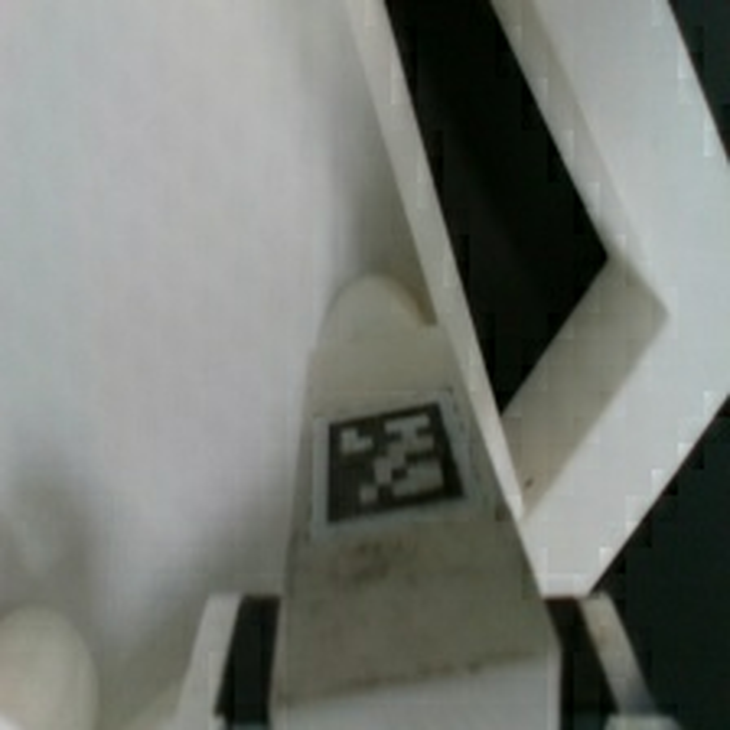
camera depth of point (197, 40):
123 mm.
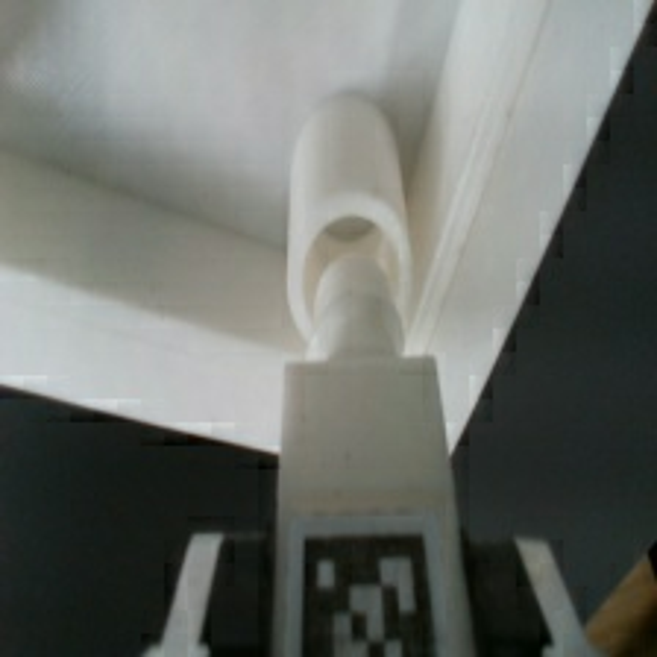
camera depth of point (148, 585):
227 mm.
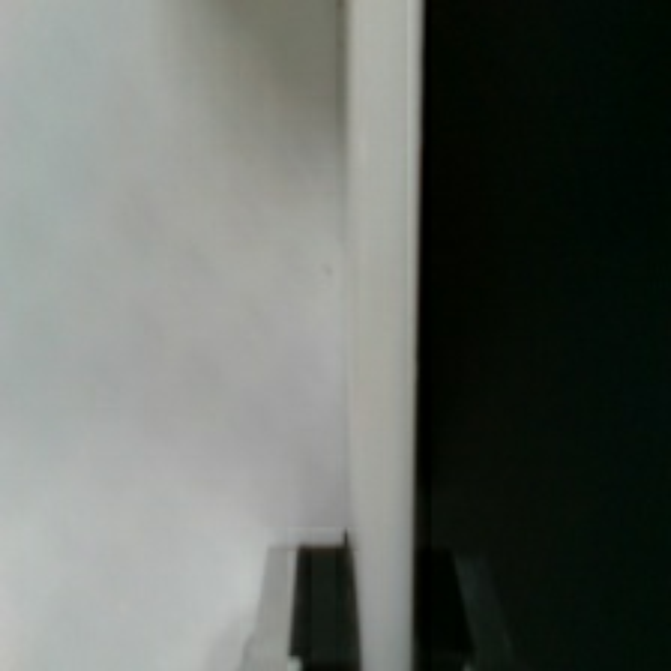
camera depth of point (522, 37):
84 mm.
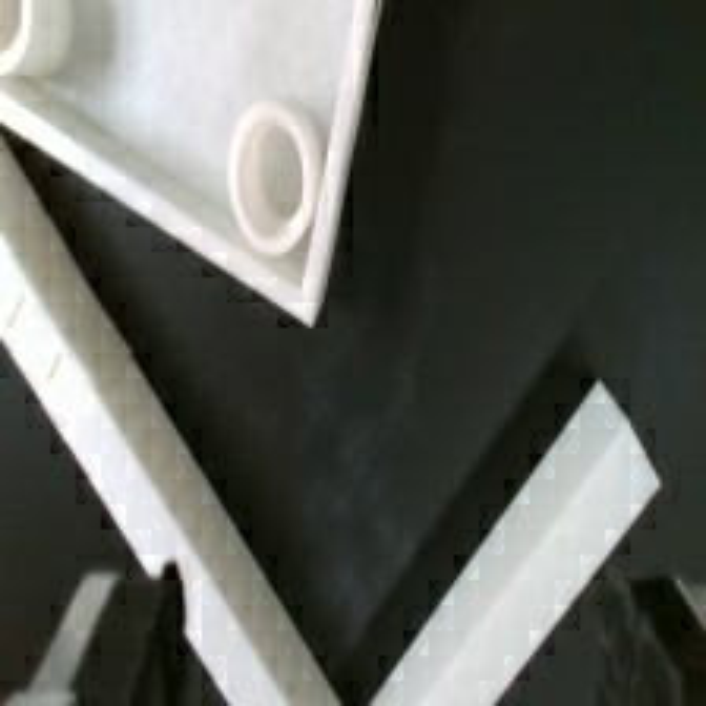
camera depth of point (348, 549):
237 mm.
